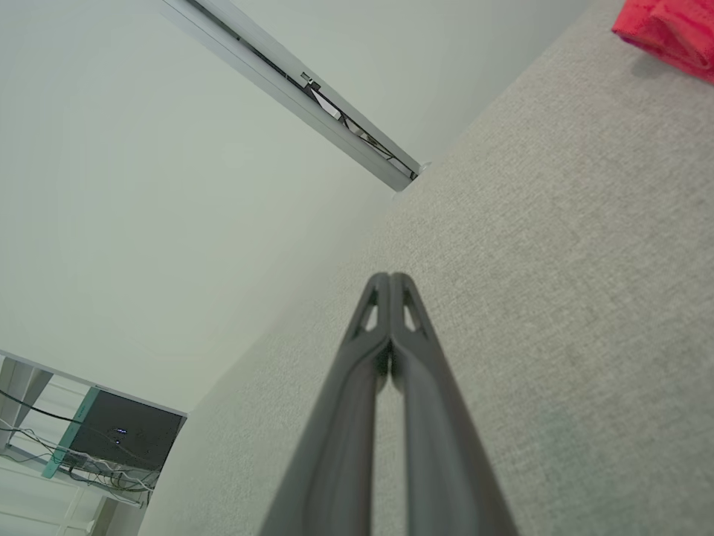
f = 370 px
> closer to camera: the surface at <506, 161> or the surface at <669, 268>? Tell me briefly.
The surface at <669, 268>, I think.
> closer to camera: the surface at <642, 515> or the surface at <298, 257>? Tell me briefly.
The surface at <642, 515>, I think.
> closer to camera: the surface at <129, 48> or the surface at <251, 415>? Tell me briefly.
The surface at <251, 415>, I think.
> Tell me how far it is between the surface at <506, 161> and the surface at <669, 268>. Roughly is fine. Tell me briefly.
About 14 centimeters.
